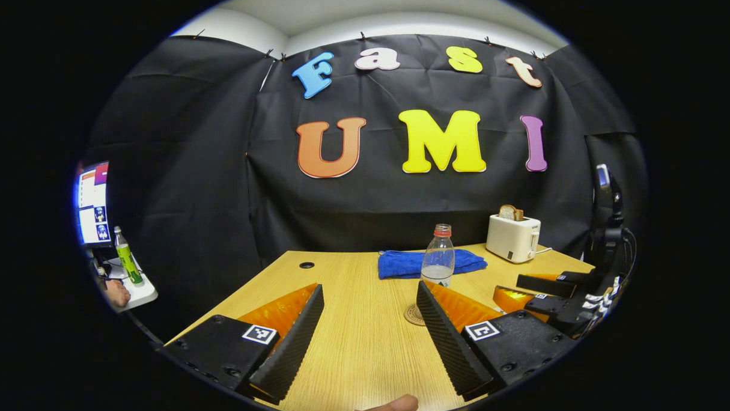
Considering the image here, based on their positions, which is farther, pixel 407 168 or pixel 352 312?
pixel 407 168

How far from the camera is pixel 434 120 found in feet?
2.134

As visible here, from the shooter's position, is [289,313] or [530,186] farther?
[530,186]

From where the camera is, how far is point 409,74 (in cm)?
65.1

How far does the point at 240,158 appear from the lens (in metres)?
0.694

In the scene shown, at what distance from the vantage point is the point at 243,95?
0.641m

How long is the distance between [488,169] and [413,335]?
69.1 cm

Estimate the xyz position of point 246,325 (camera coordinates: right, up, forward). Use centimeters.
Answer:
(-5.9, -6.6, 6.3)

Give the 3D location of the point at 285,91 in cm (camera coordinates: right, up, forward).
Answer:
(-40.7, 65.3, 74.6)

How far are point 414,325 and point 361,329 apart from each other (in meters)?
0.097

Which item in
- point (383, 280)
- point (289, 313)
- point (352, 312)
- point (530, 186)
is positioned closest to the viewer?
point (289, 313)

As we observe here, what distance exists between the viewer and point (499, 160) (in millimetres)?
617

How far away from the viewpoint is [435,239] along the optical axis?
0.294m

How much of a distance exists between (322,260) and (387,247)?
257mm

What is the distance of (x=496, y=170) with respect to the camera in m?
0.623

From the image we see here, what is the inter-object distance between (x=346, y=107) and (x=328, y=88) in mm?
176

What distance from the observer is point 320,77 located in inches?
28.87

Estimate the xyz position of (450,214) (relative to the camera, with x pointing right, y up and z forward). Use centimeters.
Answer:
(32.2, -3.9, 67.0)

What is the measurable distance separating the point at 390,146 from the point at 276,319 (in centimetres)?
70.6

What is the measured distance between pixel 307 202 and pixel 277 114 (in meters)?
0.503

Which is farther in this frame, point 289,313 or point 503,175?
point 503,175

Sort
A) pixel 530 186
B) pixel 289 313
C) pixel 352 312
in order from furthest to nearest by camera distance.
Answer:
pixel 530 186 → pixel 352 312 → pixel 289 313

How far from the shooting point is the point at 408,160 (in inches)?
26.71
